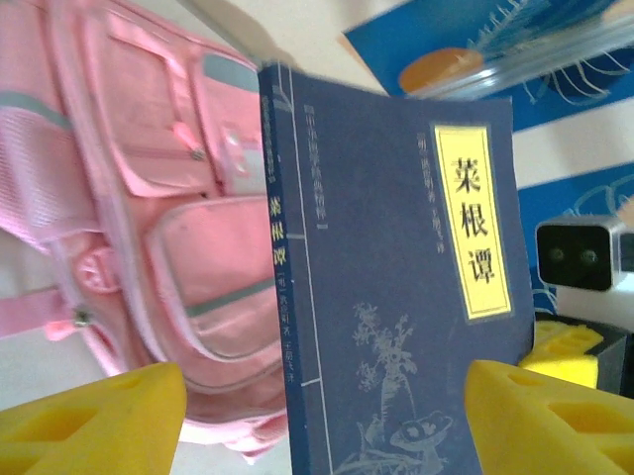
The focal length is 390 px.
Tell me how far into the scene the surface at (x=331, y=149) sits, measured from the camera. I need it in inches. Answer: 5.9
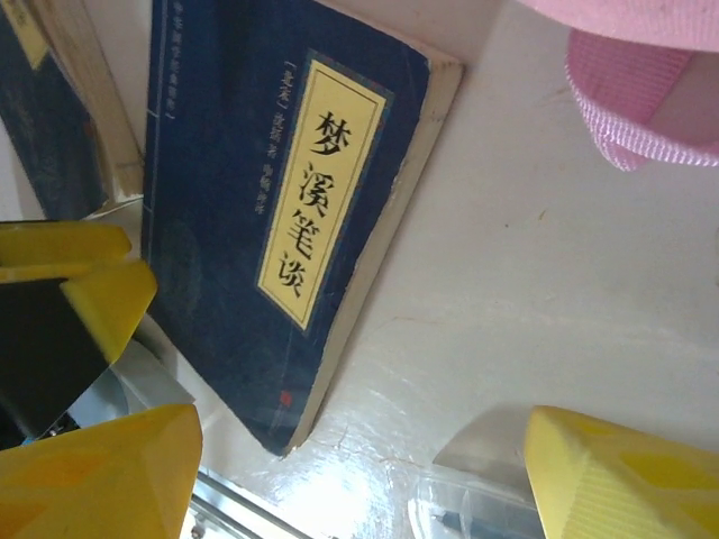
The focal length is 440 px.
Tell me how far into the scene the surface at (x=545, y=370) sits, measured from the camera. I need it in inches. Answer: 5.3
